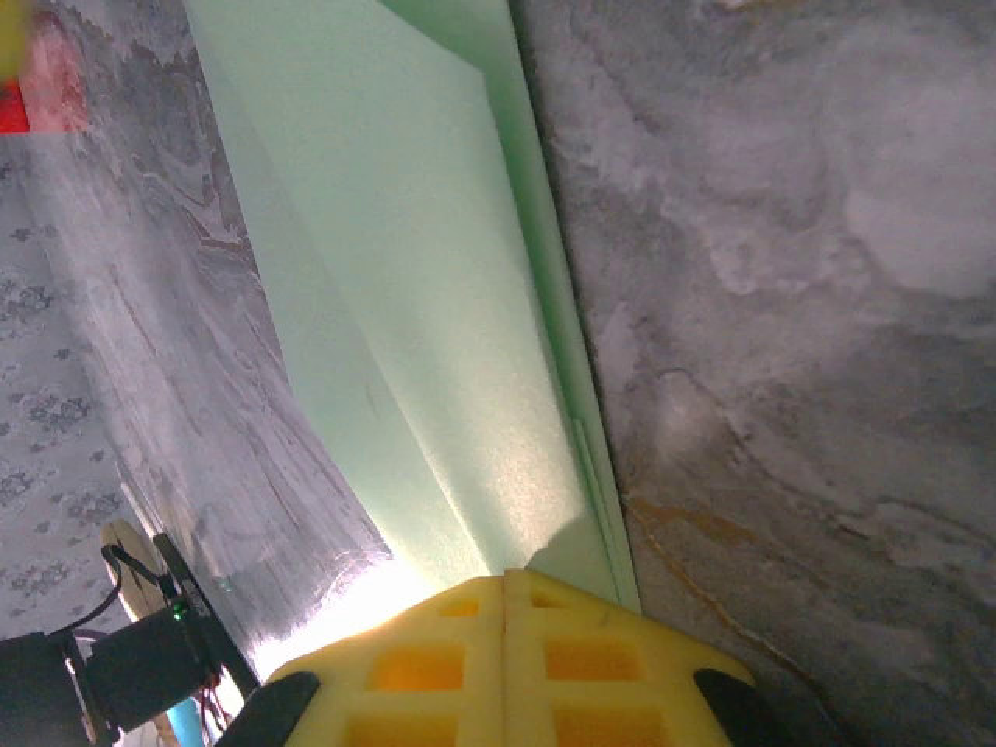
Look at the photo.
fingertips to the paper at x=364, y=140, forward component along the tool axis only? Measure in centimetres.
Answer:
about 2.2 cm
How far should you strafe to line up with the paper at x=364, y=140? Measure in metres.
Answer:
left: 0.020 m
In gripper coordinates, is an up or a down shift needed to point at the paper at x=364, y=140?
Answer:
up
